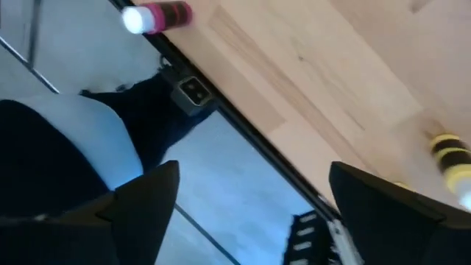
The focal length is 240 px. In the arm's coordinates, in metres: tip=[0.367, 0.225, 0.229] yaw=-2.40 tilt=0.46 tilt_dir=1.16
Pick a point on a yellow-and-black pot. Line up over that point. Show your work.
Yellow-and-black pot: at (450, 154)
Spot straight below the gripper: (323, 55)
Error right in the image ≈ 0.150 m
Error up in the image ≈ -0.080 m
Image right, in the arm's axes = (cos(yaw), sin(yaw)) = (cos(-2.40), sin(-2.40)) = (-0.737, -0.675)
Image up, in the arm's axes = (-sin(yaw), cos(yaw)) = (0.675, -0.737)
Move = error right × image right + error up × image up = 0.150 × (-0.737, -0.675) + (-0.080) × (0.675, -0.737) = (-0.165, -0.042) m
New position = tip + move = (0.367, 0.225) + (-0.165, -0.042) = (0.202, 0.183) m
Distance to move = √((-0.165)² + (-0.042)²) = 0.170 m
Lined up before moving (within 0.02 m)? 0.170 ≥ 0.02, so no
